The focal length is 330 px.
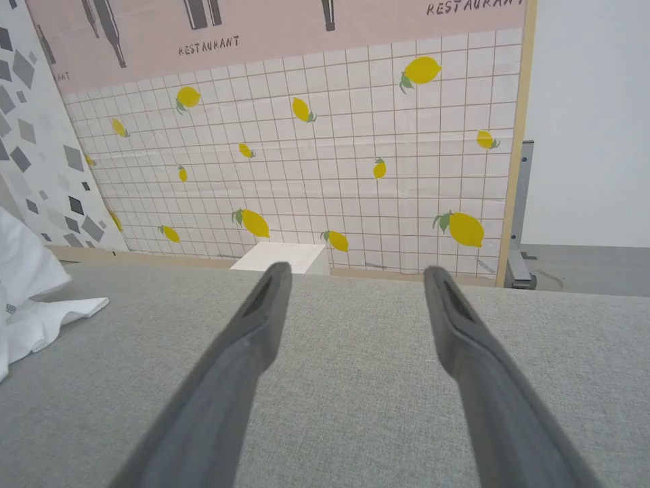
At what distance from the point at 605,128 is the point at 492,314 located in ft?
2.47

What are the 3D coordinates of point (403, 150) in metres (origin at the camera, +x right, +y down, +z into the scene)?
(0.177, -0.211, 0.746)

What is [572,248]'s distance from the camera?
875 millimetres

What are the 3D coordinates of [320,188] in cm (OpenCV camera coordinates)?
(-1.1, -14.4, 86.3)

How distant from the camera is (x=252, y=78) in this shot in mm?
792

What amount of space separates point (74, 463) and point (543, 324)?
0.34 m

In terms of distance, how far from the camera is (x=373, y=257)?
35.56 inches

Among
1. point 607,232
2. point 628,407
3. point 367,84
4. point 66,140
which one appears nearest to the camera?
point 628,407

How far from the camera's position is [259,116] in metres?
0.83

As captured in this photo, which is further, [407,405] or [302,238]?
[302,238]

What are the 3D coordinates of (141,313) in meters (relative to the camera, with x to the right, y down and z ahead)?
(-0.189, 0.072, 0.353)

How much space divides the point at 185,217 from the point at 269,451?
99.6cm

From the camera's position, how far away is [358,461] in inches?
7.07

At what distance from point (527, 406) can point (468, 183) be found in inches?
29.25

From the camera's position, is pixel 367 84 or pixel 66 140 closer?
pixel 367 84

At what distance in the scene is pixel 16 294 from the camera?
0.34 meters

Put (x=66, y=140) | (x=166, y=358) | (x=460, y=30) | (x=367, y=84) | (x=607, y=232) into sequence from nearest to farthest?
(x=166, y=358) → (x=460, y=30) → (x=367, y=84) → (x=607, y=232) → (x=66, y=140)

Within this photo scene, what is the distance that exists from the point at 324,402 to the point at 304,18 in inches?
29.47

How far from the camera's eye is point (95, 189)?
115.9 centimetres

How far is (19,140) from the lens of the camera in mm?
1176

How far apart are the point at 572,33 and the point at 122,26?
41.71 inches

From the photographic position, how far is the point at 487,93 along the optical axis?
63.7cm

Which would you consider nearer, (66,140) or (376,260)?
(376,260)
